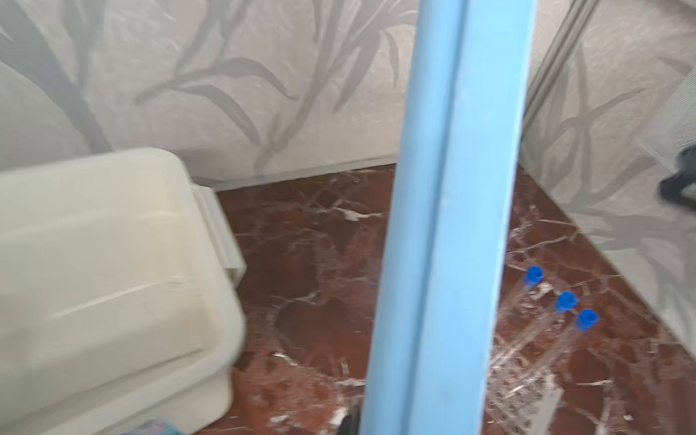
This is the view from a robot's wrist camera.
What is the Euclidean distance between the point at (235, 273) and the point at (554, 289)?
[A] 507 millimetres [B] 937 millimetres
A
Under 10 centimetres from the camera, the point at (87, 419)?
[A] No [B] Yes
A
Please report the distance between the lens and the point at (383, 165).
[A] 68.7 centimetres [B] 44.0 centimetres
A
